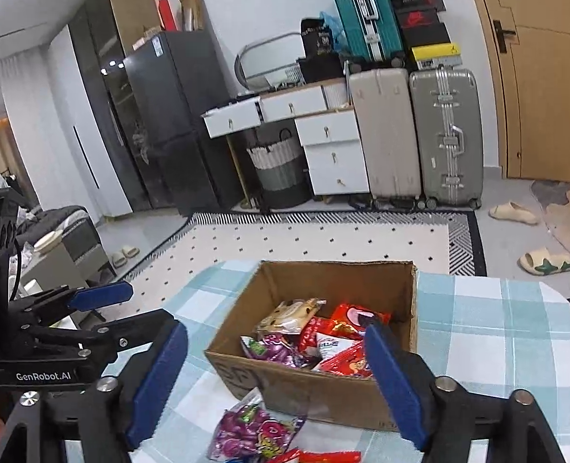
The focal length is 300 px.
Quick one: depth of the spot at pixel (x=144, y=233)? 2432 millimetres
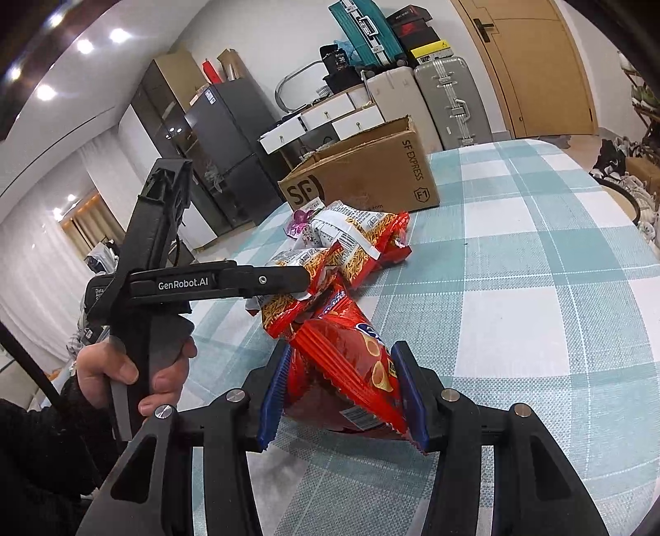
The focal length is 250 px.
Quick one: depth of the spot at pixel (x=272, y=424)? 74 millimetres
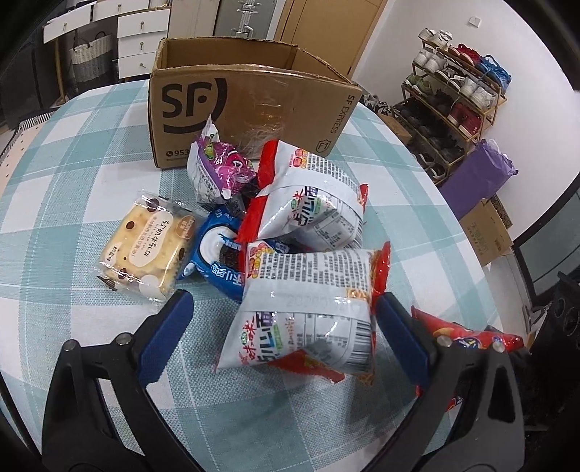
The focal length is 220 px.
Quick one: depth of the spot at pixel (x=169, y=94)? 129 millimetres
